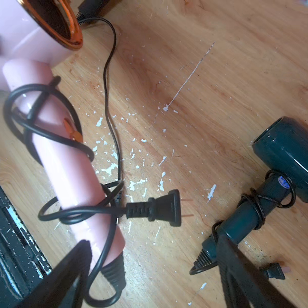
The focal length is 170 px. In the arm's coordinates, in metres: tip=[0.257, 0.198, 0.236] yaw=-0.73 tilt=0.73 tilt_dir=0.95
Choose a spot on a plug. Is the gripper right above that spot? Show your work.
Plug: at (161, 208)
Going straight down, the gripper lands at: (167, 214)
Error right in the picture: about 0.001 m
Error up in the picture: about 0.018 m
Picture right, in the arm's axes = (cos(yaw), sin(yaw)) = (cos(-0.73), sin(-0.73)) = (0.745, -0.667)
Picture up, in the arm's axes = (-sin(yaw), cos(yaw)) = (0.667, 0.745)
Move = error right * picture right + error up * picture up = 0.001 * (0.745, -0.667) + 0.018 * (0.667, 0.745) = (0.013, 0.013) m
New position = tip + move = (0.257, 0.198) + (0.013, 0.013) = (0.270, 0.211) m
Distance to move = sqrt(0.013^2 + 0.013^2) = 0.018 m
Lined up (within 0.02 m)? 0.018 < 0.02, so yes
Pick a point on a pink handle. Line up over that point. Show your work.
Pink handle: at (66, 164)
Going straight down, the gripper lands at: (167, 214)
Error right in the picture: about -0.070 m
Error up in the picture: about 0.047 m
Picture right, in the arm's axes = (cos(yaw), sin(yaw)) = (cos(-0.73), sin(-0.73)) = (0.745, -0.667)
Picture up, in the arm's axes = (-sin(yaw), cos(yaw)) = (0.667, 0.745)
Move = error right * picture right + error up * picture up = -0.070 * (0.745, -0.667) + 0.047 * (0.667, 0.745) = (-0.021, 0.082) m
New position = tip + move = (0.257, 0.198) + (-0.021, 0.082) = (0.236, 0.280) m
Distance to move = sqrt((-0.021)^2 + 0.082^2) = 0.085 m
Lined up to begin with (within 0.02 m)? 0.085 >= 0.02, so no
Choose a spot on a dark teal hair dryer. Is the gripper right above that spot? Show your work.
Dark teal hair dryer: at (300, 164)
Going straight down, the gripper lands at: (167, 214)
Error right in the picture: about 0.192 m
Error up in the picture: about 0.069 m
Picture right, in the arm's axes = (cos(yaw), sin(yaw)) = (cos(-0.73), sin(-0.73)) = (0.745, -0.667)
Picture up, in the arm's axes = (-sin(yaw), cos(yaw)) = (0.667, 0.745)
Move = error right * picture right + error up * picture up = 0.192 * (0.745, -0.667) + 0.069 * (0.667, 0.745) = (0.189, -0.077) m
New position = tip + move = (0.257, 0.198) + (0.189, -0.077) = (0.446, 0.121) m
Distance to move = sqrt(0.189^2 + (-0.077)^2) = 0.204 m
Lined up (within 0.02 m)? 0.204 >= 0.02, so no
